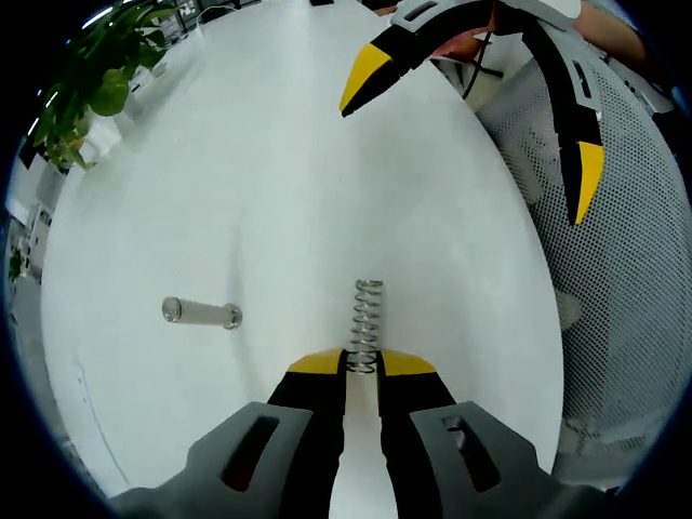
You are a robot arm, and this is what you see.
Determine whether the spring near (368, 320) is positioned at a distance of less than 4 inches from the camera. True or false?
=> False
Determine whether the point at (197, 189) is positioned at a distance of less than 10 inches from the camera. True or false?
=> True
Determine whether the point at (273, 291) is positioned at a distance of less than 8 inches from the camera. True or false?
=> True
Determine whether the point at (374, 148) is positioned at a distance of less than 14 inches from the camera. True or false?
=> True
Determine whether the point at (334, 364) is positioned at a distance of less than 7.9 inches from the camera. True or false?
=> True
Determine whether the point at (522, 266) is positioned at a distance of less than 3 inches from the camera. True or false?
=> False
